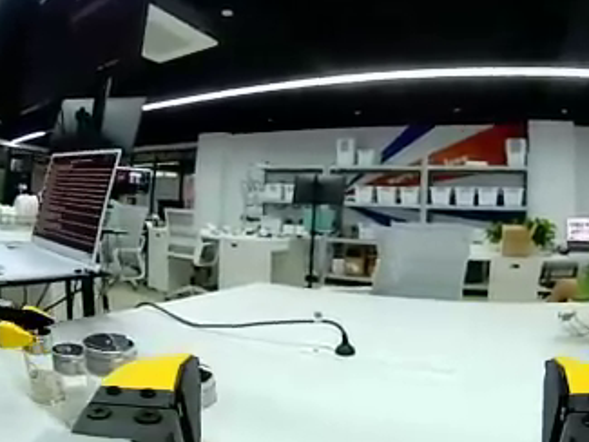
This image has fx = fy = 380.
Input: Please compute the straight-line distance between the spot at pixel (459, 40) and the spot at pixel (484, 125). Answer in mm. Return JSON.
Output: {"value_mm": 2311}
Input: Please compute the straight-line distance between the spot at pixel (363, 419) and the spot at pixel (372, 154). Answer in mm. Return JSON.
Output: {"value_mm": 5455}
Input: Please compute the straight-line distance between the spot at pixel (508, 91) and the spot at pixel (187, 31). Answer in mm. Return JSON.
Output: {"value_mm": 3859}
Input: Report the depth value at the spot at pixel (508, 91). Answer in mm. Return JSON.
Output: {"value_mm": 4081}
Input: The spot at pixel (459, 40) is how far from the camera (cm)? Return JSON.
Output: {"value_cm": 296.4}
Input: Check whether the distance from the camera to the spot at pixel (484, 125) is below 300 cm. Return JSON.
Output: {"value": false}
